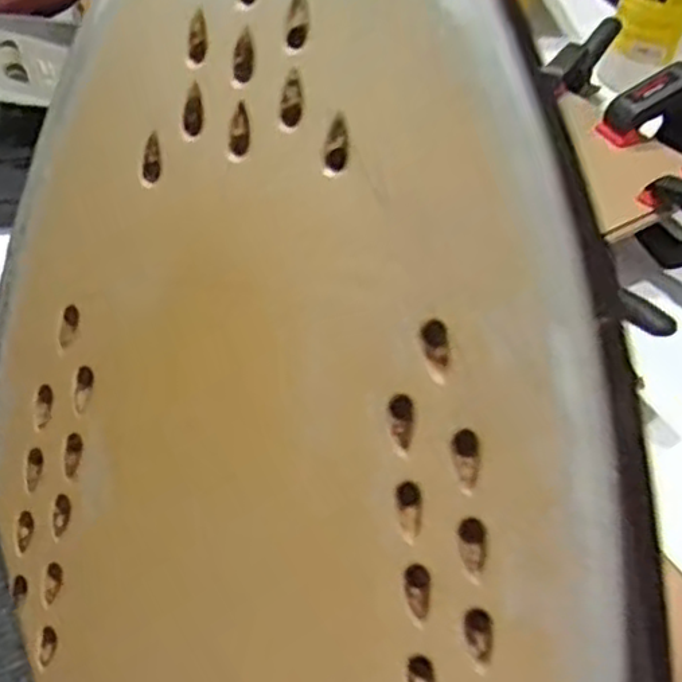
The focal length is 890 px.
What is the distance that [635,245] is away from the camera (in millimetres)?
669

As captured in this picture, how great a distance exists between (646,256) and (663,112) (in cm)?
14.6

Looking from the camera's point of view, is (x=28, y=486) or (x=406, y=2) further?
(x=28, y=486)

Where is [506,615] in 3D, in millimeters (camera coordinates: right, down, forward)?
(19, 31, 100)

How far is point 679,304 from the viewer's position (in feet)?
2.172

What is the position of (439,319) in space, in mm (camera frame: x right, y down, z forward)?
(11, -2, 105)

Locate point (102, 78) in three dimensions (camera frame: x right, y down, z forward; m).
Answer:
(-0.034, -0.037, 0.129)

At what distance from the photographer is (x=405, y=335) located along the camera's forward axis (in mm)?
107

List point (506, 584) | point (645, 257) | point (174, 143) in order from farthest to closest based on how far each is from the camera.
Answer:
point (645, 257) → point (174, 143) → point (506, 584)

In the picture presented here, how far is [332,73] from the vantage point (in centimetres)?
11.2

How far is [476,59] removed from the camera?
0.340ft

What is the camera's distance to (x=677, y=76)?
714mm

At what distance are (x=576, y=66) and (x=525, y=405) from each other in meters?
0.711

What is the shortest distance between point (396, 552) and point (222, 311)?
39 millimetres

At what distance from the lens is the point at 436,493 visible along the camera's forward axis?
0.105 m

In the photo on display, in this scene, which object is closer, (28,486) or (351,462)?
(351,462)

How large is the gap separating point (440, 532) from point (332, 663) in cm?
2.3

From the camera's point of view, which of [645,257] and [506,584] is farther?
[645,257]

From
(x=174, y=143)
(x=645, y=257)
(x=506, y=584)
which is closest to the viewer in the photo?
(x=506, y=584)

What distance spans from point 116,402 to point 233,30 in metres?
0.053

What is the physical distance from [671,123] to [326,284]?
699mm

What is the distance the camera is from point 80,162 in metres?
0.130

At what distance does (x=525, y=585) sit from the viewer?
99 millimetres
